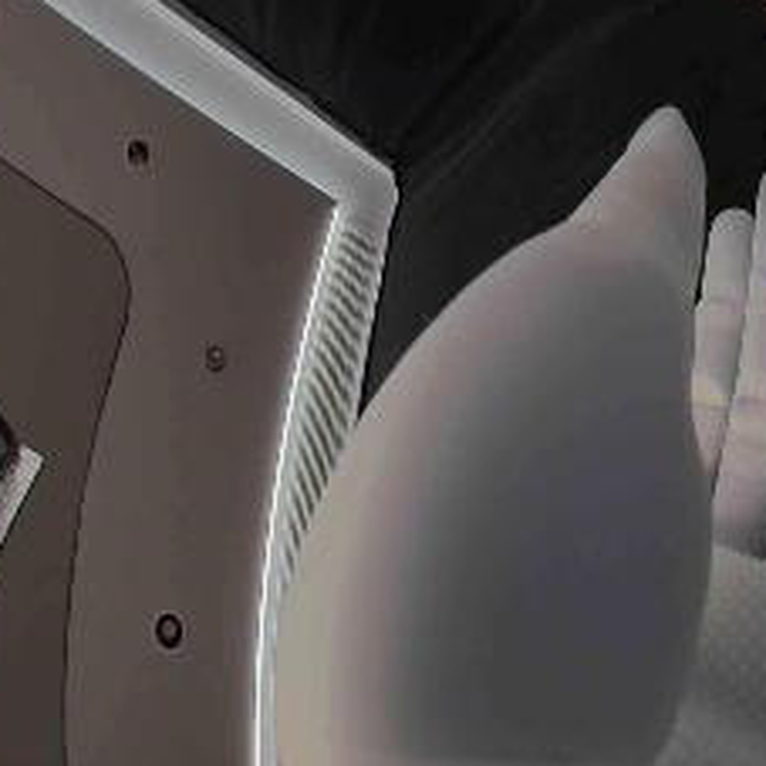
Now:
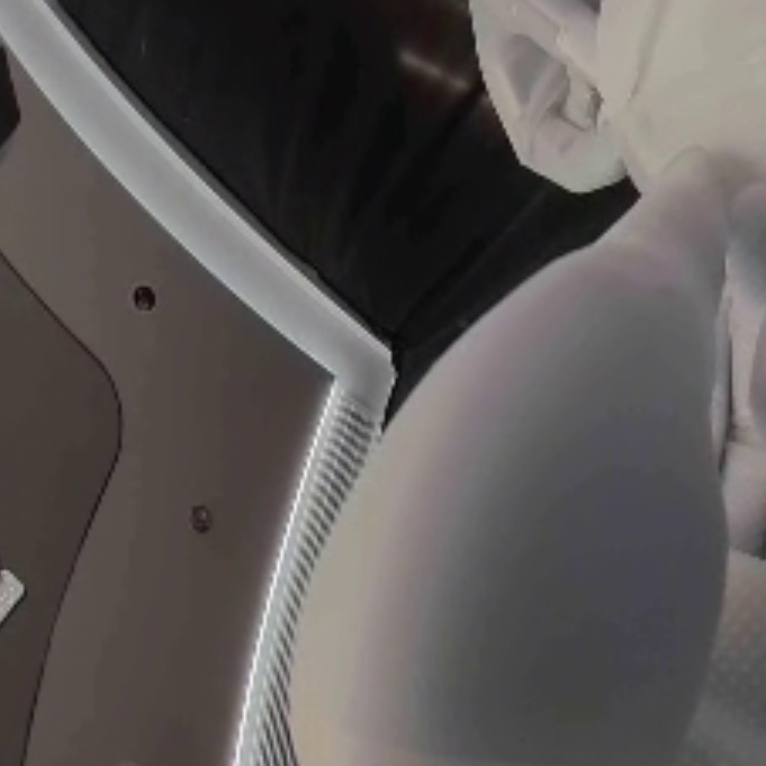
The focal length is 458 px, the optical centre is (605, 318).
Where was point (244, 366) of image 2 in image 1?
[245, 201]
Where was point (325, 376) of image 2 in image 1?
[327, 201]
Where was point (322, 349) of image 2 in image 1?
[322, 175]
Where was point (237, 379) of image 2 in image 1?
[239, 216]
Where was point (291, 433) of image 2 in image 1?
[296, 260]
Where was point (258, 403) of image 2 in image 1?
[261, 236]
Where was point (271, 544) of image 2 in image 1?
[284, 373]
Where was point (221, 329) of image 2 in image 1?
[218, 169]
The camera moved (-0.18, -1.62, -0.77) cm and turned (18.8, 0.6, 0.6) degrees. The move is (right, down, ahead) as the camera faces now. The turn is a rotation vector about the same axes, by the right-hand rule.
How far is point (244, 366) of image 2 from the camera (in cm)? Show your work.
Same point in image 1: (245, 201)
Lens distortion: too large to triangulate
Depth by eye: about 115.9 cm
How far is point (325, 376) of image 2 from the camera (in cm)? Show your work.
Same point in image 1: (327, 201)
Lens distortion: too large to triangulate
Depth by eye: about 136.5 cm
